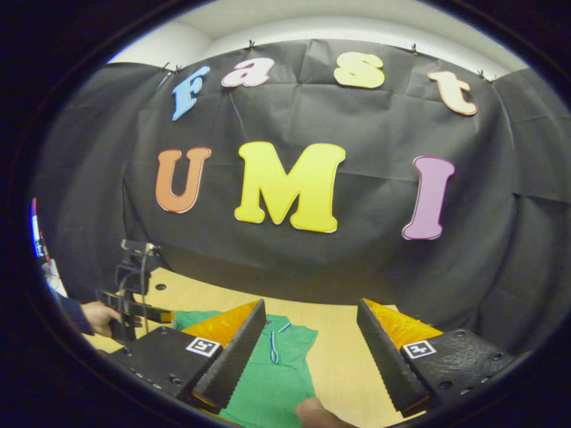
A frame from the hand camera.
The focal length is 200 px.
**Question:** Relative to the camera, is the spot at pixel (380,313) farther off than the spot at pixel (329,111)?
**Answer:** No

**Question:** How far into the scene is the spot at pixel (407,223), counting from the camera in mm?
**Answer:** 497 millimetres

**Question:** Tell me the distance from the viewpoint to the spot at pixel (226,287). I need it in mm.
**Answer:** 737 millimetres

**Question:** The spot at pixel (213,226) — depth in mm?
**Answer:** 681 millimetres

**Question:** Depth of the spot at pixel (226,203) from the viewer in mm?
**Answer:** 662 millimetres

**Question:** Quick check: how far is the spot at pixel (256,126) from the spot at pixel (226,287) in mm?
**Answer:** 734 millimetres

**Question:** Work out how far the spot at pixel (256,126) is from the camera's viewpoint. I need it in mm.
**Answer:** 611 millimetres

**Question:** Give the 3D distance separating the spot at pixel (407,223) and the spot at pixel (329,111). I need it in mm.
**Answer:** 494 millimetres

